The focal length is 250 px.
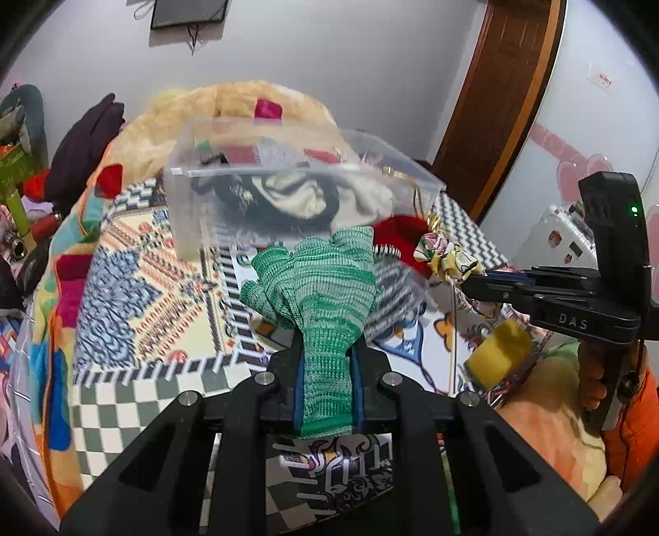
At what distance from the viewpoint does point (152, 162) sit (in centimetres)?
44.1

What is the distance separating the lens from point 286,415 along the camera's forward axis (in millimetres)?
66

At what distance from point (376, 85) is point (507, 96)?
1.040 metres

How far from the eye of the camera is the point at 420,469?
4.1 centimetres

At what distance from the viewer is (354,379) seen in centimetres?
8.3

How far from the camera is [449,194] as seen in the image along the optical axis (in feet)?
6.710

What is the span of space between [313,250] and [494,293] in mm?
137

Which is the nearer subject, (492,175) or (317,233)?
(317,233)

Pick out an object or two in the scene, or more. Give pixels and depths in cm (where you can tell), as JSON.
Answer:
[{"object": "green knitted glove", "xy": [317, 285], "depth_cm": 10.6}, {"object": "patchwork quilt", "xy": [136, 264], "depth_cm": 16.2}, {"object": "clear plastic storage bin", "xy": [231, 182]}]

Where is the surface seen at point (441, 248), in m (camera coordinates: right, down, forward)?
(0.086, -0.014, 0.182)

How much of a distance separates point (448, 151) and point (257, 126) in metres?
2.212

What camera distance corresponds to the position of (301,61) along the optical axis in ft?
3.753

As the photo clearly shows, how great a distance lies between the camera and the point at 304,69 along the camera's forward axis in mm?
1188

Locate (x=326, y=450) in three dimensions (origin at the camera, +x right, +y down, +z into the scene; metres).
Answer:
(-0.002, 0.099, 0.109)

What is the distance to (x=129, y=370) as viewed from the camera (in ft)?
0.352

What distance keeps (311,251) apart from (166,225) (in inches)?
6.67

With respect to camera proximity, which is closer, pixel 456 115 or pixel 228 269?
pixel 228 269

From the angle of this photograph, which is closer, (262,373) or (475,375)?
(262,373)
